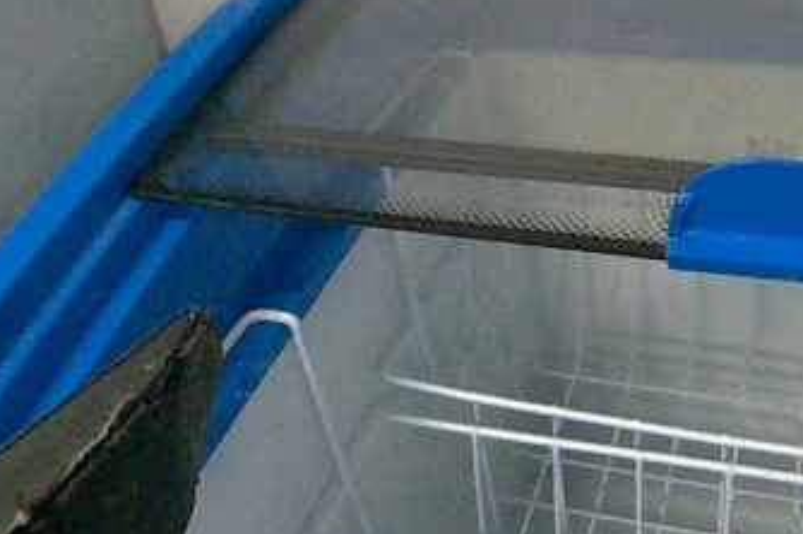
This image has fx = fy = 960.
Prompt: Does reaching the white chest-type fridge near (602, 208) mean moving the hand left or right?
1: right 2: left
Response: 1

Prompt: How far should the end effector advance along its axis to be level with the white chest-type fridge near (602, 208)?
1: 38.2 cm 2: 26.4 cm 3: 18.2 cm 4: 55.4 cm
Response: 3

